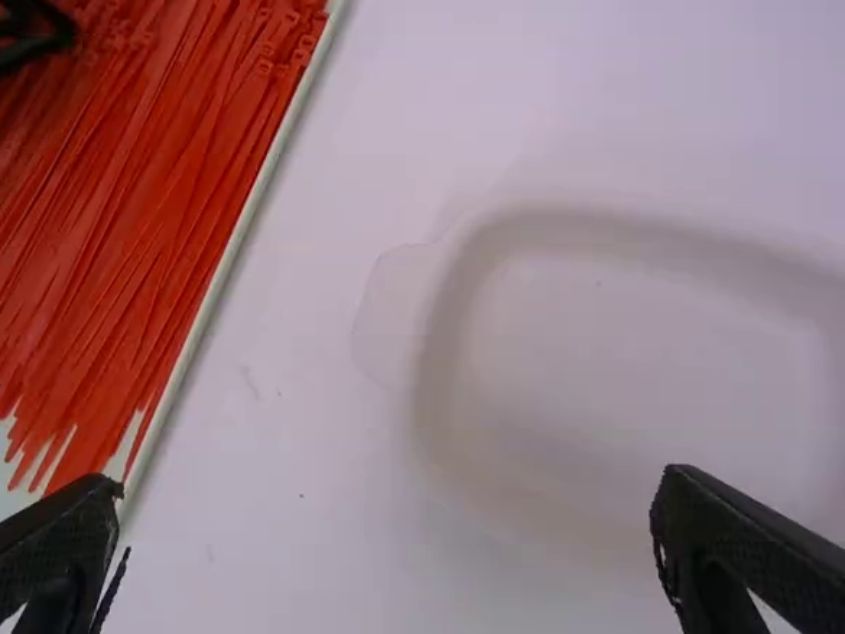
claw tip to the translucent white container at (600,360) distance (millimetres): 185
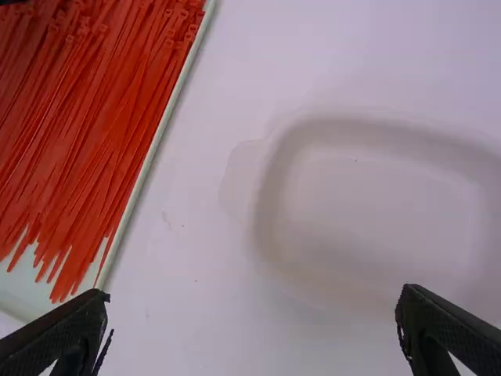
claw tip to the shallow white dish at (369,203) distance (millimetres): 183
